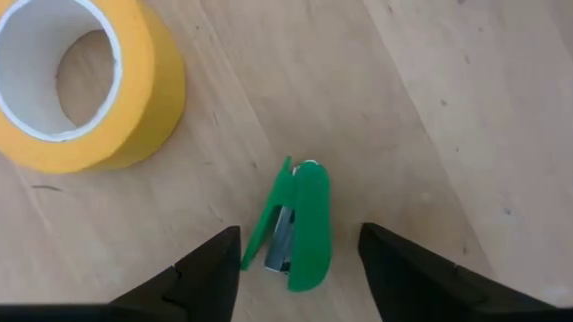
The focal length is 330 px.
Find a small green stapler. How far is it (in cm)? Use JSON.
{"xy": [296, 229], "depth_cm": 8.9}
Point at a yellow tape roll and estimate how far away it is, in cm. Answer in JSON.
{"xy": [68, 81], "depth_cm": 10.6}
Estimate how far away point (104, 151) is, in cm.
8.6
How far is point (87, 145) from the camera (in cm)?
8.5
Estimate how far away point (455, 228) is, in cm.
9.7
